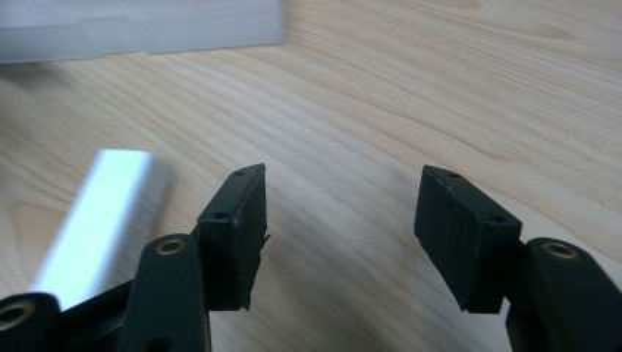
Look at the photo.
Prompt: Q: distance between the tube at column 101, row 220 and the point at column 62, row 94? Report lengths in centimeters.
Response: 9.5 centimetres

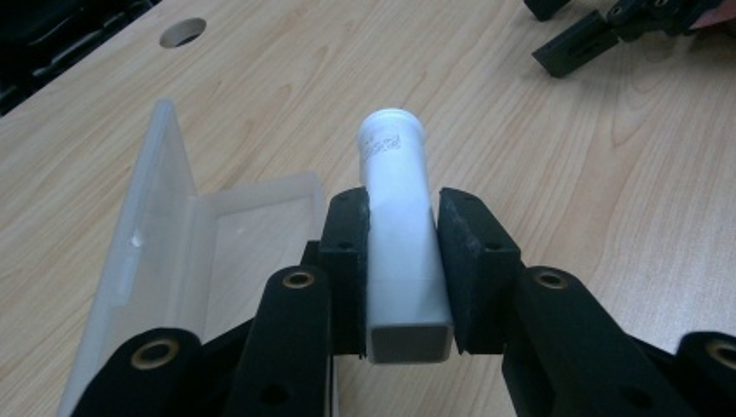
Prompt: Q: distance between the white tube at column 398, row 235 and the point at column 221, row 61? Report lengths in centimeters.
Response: 30.1 centimetres

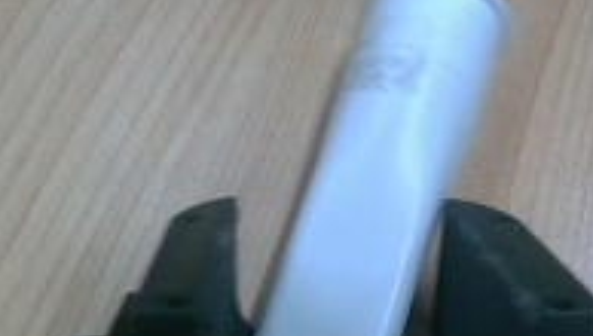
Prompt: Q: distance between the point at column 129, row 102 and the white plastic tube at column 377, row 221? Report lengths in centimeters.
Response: 6.9 centimetres

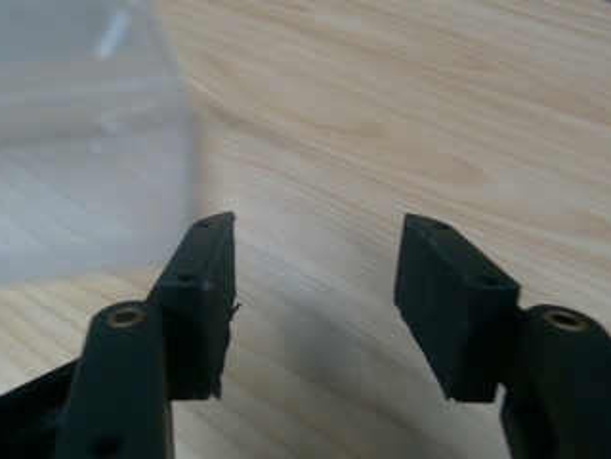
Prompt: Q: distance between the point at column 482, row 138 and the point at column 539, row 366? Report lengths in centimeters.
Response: 13.0 centimetres

